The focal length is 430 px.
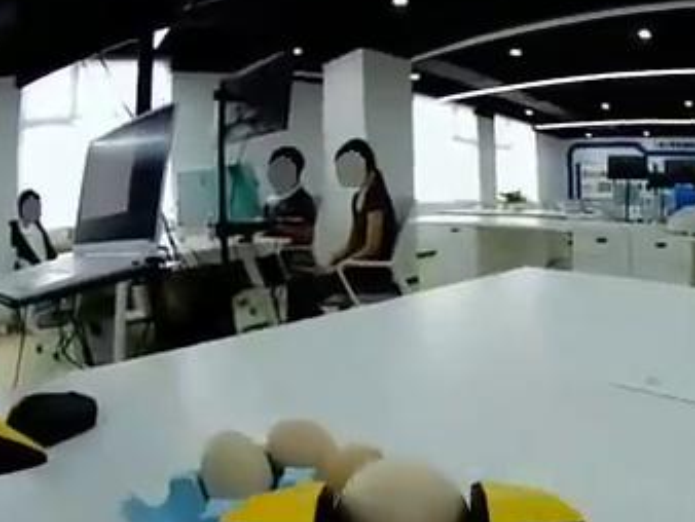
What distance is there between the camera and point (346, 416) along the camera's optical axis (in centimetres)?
36.6

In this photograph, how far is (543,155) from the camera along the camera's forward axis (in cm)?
508.5

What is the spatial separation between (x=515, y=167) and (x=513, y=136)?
41.0 centimetres

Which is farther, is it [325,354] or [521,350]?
[325,354]

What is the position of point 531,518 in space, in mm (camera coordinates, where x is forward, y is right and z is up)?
(79, 40, -59)

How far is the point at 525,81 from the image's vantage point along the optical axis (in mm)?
4903

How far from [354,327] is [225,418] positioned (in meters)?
0.31

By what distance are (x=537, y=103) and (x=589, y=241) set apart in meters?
3.38

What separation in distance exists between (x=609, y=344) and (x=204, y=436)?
45.1 cm

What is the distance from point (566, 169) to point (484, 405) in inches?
223.78

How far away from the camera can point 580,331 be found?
1.639ft

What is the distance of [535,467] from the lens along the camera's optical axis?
247mm

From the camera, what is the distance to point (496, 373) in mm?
418

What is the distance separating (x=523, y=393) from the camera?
359 mm

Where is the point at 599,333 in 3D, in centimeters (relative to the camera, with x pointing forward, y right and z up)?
(47.8, 31.7, -9.1)

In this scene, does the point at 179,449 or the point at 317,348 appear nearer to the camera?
the point at 179,449

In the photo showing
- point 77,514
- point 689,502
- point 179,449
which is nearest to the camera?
point 689,502

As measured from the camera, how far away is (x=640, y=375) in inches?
13.48

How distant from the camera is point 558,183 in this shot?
5119 mm

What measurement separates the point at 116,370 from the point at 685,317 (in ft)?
2.68

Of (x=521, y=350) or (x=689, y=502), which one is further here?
(x=521, y=350)

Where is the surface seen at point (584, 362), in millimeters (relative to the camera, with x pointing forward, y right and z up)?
(404, 251, -108)

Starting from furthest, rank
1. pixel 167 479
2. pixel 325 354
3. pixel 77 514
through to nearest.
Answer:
1. pixel 325 354
2. pixel 167 479
3. pixel 77 514
